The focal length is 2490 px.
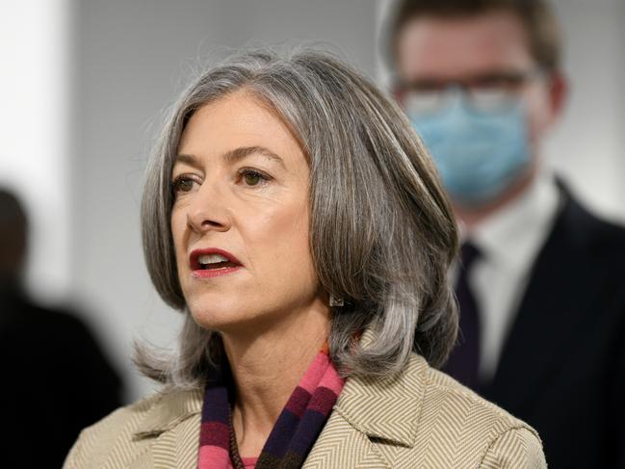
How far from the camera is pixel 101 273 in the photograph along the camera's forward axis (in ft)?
43.5

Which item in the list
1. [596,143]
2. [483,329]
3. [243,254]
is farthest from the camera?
[596,143]

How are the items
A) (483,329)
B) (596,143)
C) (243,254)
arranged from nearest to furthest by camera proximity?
(243,254) → (483,329) → (596,143)

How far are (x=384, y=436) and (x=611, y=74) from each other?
8.36 m

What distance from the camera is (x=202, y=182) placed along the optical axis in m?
4.76

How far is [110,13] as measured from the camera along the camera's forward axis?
13273 mm

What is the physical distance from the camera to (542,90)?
8.42 metres

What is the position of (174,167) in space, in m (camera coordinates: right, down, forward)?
(-0.27, -0.13, 4.85)

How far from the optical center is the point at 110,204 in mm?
13266

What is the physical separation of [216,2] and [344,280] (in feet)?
28.4

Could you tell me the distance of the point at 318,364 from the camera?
473 cm

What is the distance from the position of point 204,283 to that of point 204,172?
26cm

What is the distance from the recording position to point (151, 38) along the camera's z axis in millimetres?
13141

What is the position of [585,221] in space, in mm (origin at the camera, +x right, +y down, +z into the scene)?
(820, -38, 7496)

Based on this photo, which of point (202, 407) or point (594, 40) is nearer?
point (202, 407)

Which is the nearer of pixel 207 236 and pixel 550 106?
pixel 207 236

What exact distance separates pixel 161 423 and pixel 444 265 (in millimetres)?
648

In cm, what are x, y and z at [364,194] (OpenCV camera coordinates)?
(10, -8, 469)

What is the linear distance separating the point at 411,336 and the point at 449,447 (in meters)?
0.35

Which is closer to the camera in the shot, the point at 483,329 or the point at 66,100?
the point at 483,329

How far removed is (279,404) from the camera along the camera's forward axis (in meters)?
4.81

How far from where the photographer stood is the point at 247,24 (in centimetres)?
1310

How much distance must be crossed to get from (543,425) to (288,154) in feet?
7.71
